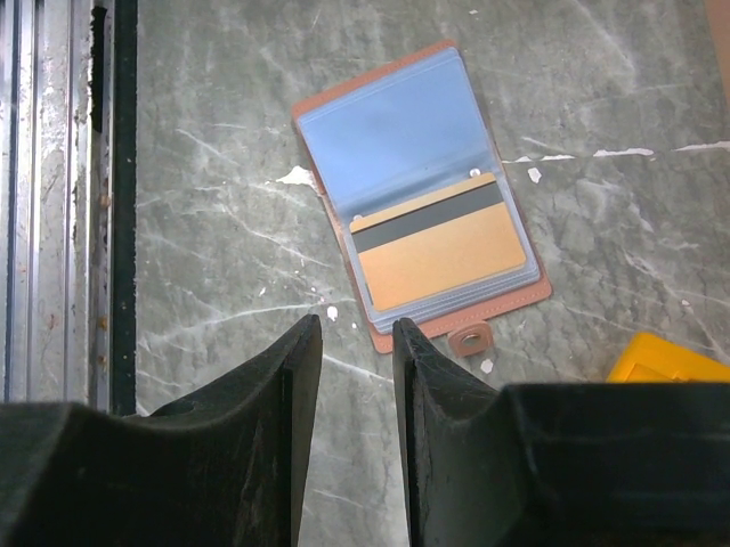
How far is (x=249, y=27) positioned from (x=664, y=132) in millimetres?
259

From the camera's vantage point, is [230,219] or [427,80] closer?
[427,80]

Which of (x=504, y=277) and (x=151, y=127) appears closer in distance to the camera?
(x=504, y=277)

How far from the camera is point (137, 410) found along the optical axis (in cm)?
28.9

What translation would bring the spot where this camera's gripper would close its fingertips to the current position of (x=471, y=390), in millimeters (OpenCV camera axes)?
(21, 5, -67)

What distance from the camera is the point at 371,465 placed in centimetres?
26.1

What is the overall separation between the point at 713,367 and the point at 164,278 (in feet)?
0.981

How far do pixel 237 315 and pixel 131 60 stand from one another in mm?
194

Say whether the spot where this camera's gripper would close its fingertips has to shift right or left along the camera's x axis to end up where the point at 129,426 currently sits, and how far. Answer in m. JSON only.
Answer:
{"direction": "left", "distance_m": 0.018}

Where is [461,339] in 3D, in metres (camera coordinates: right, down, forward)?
(0.047, 0.037, 0.239)

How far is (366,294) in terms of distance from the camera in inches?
9.90

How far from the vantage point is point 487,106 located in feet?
0.858

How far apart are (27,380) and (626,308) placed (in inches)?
15.07

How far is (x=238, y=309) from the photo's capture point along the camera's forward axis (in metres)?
0.280

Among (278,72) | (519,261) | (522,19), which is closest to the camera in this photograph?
(519,261)

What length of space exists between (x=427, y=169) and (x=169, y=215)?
0.558 ft

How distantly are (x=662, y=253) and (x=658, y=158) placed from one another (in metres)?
0.052

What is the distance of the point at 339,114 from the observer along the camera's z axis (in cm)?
25.0

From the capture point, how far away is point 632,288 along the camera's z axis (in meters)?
0.243

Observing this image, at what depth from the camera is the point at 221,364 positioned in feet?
0.920

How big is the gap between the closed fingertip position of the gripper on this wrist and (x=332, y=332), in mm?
124

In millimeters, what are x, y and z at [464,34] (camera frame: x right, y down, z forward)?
(54, -141, 266)

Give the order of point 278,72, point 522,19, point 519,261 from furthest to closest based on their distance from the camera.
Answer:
1. point 278,72
2. point 522,19
3. point 519,261

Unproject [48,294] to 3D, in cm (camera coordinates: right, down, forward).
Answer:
(-22.3, 1.7, 30.4)

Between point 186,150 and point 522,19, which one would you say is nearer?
point 522,19

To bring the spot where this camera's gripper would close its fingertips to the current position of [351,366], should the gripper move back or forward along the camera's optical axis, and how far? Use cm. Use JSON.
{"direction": "forward", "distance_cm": 11.7}

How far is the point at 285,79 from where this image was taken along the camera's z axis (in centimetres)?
28.4
